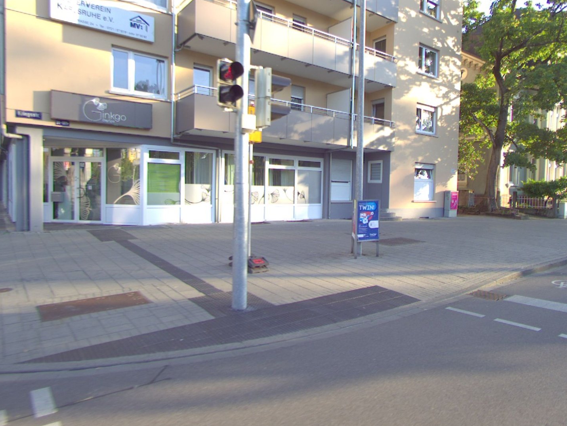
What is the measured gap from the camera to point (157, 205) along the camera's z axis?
43.2ft

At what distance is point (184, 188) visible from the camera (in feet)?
44.8

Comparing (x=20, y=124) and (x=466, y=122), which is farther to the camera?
(x=466, y=122)

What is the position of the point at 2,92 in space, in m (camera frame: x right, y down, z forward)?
(-7.46, -3.08, 10.50)

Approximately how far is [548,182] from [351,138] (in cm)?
1646

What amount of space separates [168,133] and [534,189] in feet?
76.0

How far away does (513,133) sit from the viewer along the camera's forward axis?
2343cm

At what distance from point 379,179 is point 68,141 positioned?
12.7 metres

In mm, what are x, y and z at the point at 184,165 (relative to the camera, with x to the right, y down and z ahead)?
(-3468, -1603, 13860)

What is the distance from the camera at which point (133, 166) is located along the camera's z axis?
1513 cm

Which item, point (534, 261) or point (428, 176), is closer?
point (534, 261)

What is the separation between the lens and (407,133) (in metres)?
18.0

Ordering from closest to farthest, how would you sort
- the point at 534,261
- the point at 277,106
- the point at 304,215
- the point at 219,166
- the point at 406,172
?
the point at 277,106 < the point at 534,261 < the point at 219,166 < the point at 304,215 < the point at 406,172

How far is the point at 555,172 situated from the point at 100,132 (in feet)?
102

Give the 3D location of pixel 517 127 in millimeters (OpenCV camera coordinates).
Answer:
(12922, -4525, 21329)

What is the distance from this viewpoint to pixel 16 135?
10.8 meters

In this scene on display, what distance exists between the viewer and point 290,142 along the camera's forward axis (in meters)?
15.8

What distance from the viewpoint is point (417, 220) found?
54.6 ft

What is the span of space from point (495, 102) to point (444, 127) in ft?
12.6

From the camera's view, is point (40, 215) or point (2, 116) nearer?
point (2, 116)

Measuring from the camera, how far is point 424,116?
19084mm

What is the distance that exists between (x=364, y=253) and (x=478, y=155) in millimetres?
22338

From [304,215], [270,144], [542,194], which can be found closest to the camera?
[270,144]
